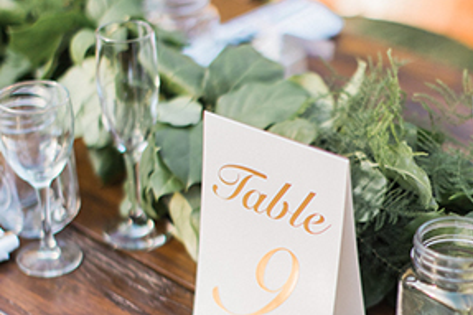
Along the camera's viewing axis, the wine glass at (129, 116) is one hundred five centimetres out.
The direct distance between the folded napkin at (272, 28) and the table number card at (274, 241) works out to fifty-four centimetres.
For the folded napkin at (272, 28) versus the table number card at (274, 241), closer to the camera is the table number card.
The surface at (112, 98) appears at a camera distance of one hundred four centimetres.
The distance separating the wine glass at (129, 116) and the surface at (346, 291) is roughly twenty-five centimetres.
